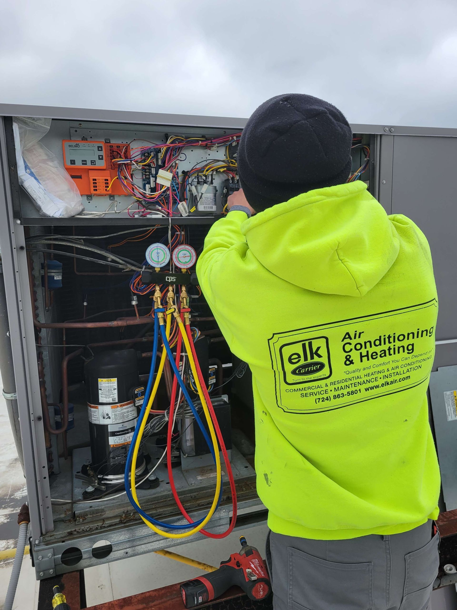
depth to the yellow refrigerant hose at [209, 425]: 1.71 m
